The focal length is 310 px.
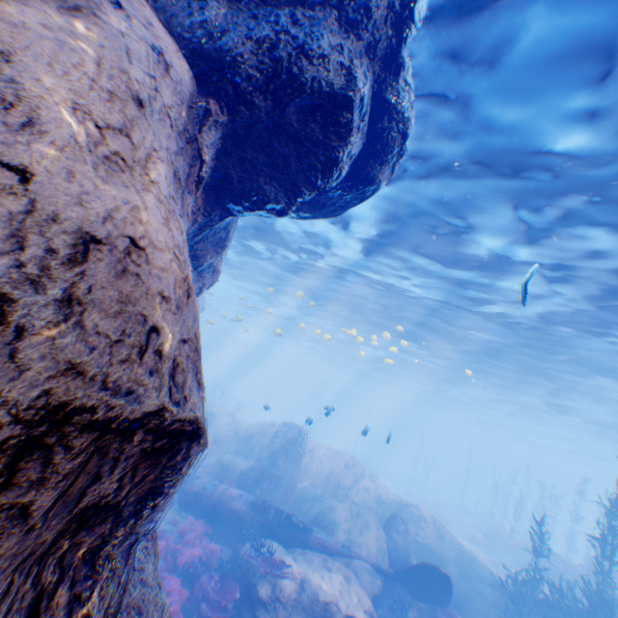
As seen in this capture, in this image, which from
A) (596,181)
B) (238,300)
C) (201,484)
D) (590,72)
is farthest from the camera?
(238,300)

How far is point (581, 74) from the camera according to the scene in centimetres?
579

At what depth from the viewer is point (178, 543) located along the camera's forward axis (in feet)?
34.6

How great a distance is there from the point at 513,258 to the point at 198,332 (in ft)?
39.8

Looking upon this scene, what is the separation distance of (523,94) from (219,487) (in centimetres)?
1583

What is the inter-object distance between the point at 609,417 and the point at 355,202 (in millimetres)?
29371

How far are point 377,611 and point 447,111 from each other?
14844 mm

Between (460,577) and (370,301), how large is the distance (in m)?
14.0

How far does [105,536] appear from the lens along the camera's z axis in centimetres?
173

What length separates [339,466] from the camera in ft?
59.6

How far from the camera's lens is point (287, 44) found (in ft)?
11.3

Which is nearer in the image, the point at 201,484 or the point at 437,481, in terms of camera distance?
the point at 201,484

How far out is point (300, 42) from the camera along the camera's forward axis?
3.48 metres

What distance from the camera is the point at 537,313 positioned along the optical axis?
45.5ft

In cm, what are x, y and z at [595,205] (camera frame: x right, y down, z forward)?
(748, -271, 807)

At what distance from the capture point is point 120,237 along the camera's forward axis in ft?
5.57

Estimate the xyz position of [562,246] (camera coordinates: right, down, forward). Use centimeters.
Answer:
(802, -197, 978)

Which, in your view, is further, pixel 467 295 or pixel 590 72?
pixel 467 295

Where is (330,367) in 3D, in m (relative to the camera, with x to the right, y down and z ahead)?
(4.21, 11.31, 59.84)

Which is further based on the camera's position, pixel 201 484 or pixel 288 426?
pixel 288 426

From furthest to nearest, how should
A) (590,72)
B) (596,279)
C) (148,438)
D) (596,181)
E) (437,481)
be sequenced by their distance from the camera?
(437,481), (596,279), (596,181), (590,72), (148,438)

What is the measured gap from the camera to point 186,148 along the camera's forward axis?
320cm

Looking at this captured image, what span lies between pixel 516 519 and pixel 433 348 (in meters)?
17.1
